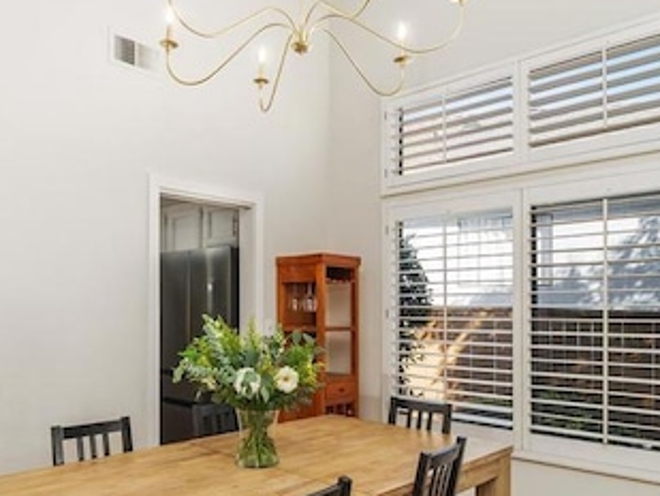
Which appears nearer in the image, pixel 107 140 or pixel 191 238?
pixel 107 140

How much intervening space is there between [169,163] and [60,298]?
3.61 feet

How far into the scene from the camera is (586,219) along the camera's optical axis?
3.64 meters

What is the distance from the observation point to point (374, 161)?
462cm

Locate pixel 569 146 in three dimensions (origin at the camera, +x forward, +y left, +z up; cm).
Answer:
(373, -132, 55)

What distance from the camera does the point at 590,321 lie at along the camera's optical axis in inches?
140

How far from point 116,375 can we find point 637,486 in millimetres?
2914

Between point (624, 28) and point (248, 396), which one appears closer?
point (248, 396)

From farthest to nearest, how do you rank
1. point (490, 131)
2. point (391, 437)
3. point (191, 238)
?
point (191, 238), point (490, 131), point (391, 437)

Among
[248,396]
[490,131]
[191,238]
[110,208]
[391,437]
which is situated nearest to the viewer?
[248,396]

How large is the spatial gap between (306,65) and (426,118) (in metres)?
1.08

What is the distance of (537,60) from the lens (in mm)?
3927

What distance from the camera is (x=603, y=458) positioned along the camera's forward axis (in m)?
3.47

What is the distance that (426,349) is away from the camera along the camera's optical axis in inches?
166

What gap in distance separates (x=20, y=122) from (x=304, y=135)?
2.23 meters

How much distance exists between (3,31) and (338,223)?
265cm

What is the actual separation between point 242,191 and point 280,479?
8.05ft

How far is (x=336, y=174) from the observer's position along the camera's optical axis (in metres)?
4.85

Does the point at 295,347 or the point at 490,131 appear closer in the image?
the point at 295,347

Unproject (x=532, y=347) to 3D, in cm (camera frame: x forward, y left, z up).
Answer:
(375, -118, -61)

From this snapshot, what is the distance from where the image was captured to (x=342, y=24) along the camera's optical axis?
499 centimetres

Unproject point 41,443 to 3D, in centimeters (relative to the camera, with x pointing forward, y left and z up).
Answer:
(289, 150, -101)

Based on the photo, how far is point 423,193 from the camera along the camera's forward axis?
4.32m
